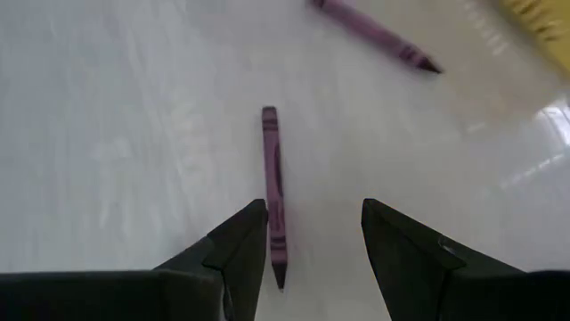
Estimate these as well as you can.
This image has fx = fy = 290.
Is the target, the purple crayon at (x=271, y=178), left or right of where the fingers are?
Left
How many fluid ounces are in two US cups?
There are 16 US fluid ounces in two US cups.
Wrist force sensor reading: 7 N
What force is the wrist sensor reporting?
The wrist sensor is reporting 7 N.
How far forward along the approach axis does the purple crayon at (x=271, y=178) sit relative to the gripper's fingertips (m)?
Approx. 0.037 m
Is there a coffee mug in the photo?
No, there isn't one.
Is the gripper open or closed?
The gripper is open, with a gap between its two fingers.
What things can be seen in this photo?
Two purple crayons, part of a yellow object in the top right corner, a pale shiny surface and two black gripper fingers are in view.
